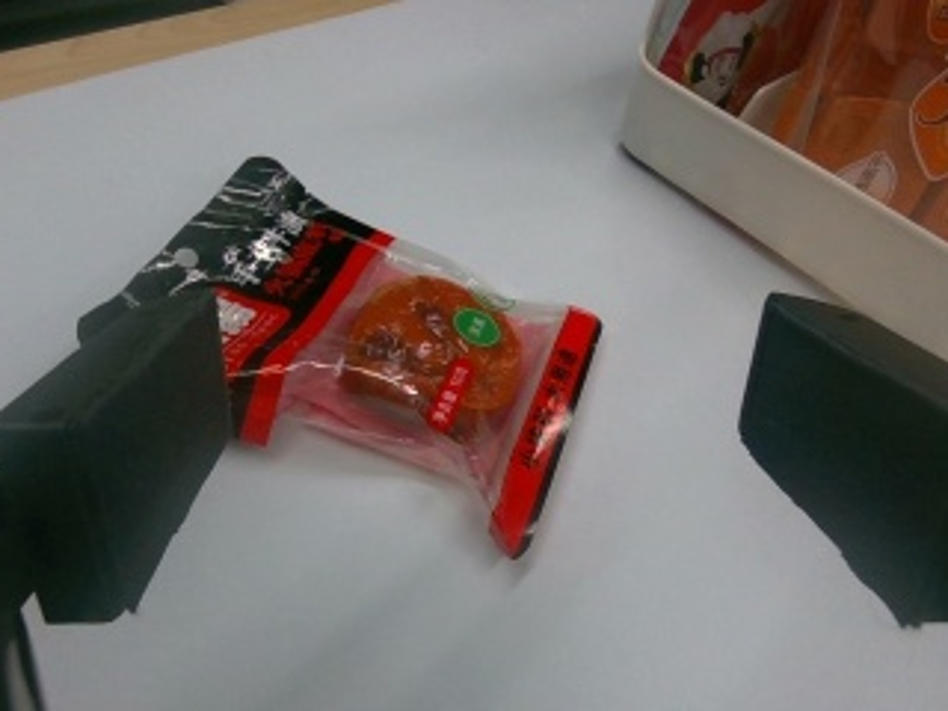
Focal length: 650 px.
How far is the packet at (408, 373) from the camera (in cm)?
22.5
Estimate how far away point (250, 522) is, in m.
0.187
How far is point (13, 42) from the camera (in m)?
1.465
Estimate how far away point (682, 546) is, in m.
0.205
